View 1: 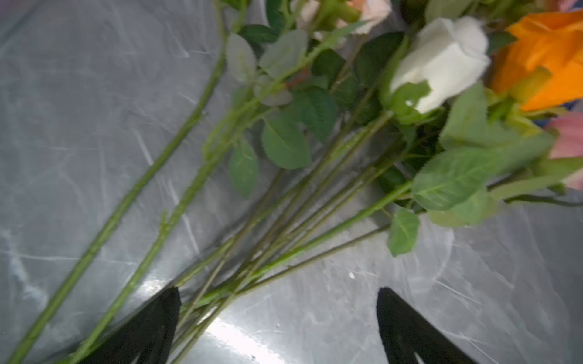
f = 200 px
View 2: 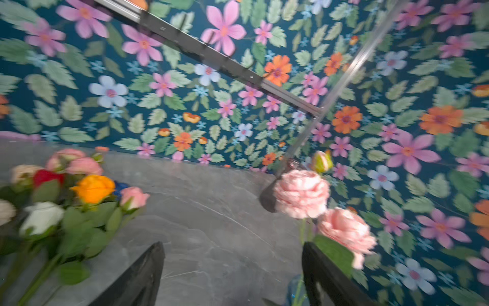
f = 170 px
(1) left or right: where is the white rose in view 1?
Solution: right
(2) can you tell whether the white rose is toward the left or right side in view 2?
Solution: left
